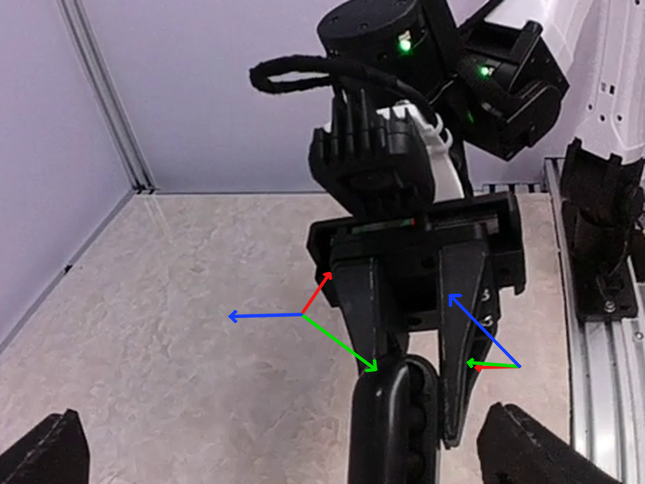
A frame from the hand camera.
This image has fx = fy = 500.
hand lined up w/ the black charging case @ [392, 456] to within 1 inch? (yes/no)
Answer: no
